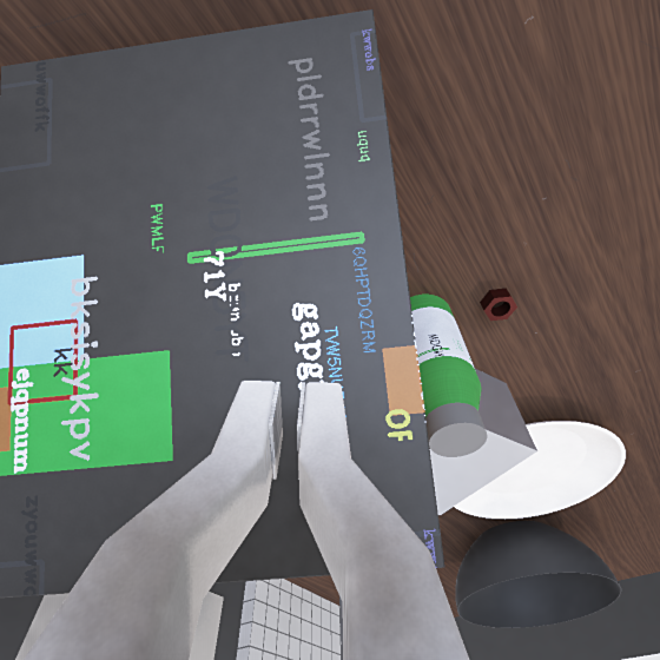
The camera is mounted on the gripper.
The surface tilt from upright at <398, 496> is 41°.
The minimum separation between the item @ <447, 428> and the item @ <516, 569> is 28 centimeters.
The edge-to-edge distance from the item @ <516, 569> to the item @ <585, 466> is 2 centimeters.
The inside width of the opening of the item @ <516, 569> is 17 centimeters.
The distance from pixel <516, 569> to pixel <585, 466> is 13 centimeters.
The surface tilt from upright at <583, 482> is 60°.
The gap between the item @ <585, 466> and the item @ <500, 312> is 11 centimeters.
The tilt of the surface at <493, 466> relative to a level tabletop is 0°.
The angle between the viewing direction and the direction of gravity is 40°.
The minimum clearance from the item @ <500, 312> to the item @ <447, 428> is 2 centimeters.
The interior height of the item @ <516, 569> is 7 centimeters.
